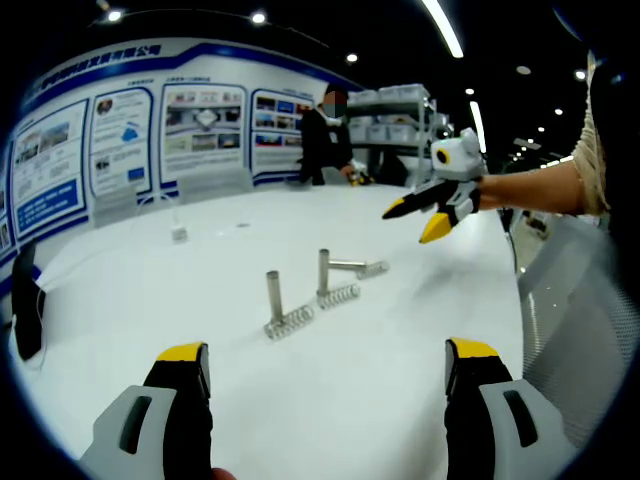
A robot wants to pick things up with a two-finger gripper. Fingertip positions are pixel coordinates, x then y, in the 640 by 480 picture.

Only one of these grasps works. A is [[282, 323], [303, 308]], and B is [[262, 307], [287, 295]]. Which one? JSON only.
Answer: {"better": "B", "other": "misses"}

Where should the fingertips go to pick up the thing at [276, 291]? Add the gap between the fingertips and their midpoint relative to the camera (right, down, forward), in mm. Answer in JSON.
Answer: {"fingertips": [[263, 306], [286, 296]], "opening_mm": 27, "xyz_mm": [-46, 54, 195]}

